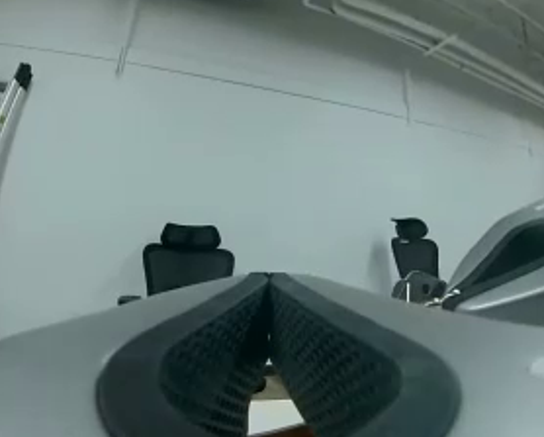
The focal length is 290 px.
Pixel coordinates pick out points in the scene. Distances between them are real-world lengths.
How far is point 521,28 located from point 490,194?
3472 mm

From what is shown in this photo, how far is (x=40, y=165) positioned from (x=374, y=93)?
4244 millimetres

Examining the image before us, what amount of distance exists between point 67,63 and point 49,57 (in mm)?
241

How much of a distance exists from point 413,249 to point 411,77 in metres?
2.77

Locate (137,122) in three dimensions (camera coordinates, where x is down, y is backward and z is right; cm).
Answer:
(-96.3, -283.5, -143.4)

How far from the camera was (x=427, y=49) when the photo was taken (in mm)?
3389

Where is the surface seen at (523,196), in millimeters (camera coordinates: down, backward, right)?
(-141, -4790, 4876)

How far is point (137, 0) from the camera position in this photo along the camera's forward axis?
275.2cm

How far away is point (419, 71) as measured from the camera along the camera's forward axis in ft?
13.39

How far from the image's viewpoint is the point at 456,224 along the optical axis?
13.618 feet

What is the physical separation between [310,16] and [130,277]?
401.9 centimetres

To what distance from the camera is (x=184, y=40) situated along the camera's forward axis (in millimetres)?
2970

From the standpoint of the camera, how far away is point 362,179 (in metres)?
3.65

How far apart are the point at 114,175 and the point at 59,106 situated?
98.5 centimetres

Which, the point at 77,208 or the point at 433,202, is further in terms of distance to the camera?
the point at 433,202

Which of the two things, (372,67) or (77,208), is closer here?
(77,208)

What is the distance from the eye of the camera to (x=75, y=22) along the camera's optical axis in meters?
2.55

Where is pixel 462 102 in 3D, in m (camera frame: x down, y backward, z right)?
(-1.862, -4.362, 3.395)

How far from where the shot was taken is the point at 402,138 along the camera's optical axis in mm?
3878

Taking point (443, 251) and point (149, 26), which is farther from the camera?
point (443, 251)

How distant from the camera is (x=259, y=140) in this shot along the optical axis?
3.24m
